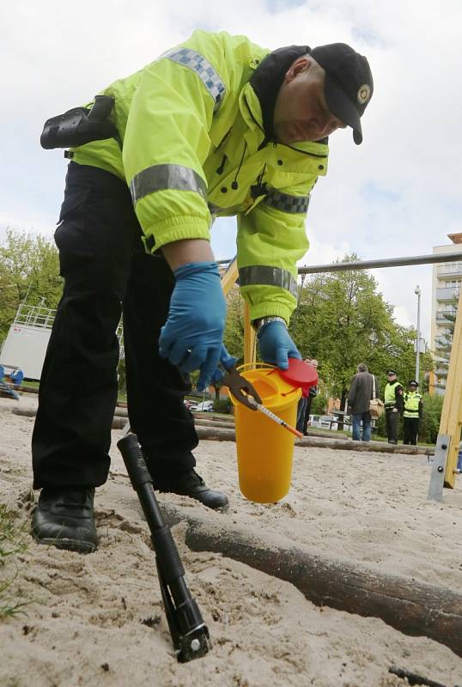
[request] From the image, estimate how long the yellow plastic bucket really is.
[reply] I'd say 0.31 meters.
[request] Along its longest axis, how long is the blue latex glove @ 195,320?
[reply] 0.24 meters or so.
[request] Before I do anything, I need to know how wide the blue latex glove @ 195,320 is.
[reply] roughly 0.11 meters
